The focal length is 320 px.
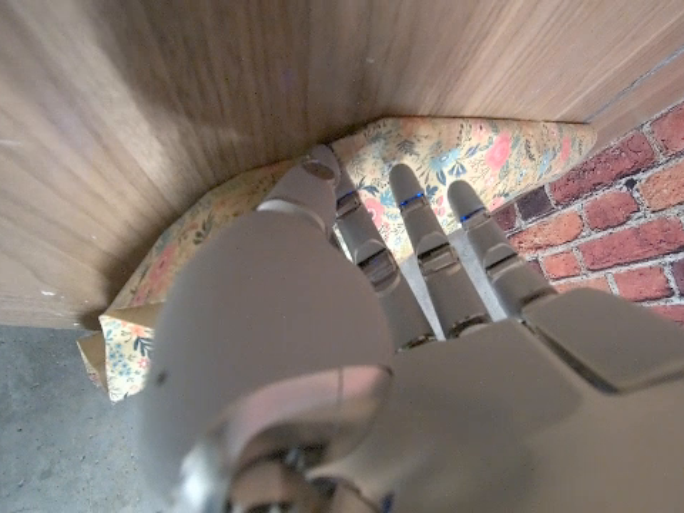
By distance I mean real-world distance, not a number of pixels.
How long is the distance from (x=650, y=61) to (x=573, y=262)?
0.528 metres

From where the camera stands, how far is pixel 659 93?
32.5 centimetres

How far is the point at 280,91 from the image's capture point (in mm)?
106

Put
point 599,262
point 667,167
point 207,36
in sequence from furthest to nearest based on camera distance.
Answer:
point 599,262 > point 667,167 > point 207,36

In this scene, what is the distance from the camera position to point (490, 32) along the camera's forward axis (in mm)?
117

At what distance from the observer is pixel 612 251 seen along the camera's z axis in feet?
1.859

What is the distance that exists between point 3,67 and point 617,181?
72.5cm

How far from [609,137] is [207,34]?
1.925ft

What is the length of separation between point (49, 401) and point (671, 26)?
1.014m

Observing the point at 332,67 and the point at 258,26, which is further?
the point at 332,67

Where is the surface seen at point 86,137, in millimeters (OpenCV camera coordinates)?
(-69, -30, 94)

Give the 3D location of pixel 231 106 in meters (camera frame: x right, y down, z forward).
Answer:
(-0.034, -0.043, 0.104)

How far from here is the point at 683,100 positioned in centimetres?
41.2

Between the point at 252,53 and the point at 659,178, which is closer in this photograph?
the point at 252,53

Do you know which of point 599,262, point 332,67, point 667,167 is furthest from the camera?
point 599,262

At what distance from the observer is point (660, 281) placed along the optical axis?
0.507 m

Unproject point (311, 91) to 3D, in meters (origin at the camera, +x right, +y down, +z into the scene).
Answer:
(-0.010, -0.052, 0.111)

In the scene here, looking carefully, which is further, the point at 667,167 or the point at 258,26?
the point at 667,167

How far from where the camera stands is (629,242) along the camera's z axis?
0.536 m

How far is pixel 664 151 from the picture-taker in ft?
1.477

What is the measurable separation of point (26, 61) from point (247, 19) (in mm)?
45

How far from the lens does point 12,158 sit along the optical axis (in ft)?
0.303

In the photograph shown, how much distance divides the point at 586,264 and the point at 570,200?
12.9 centimetres
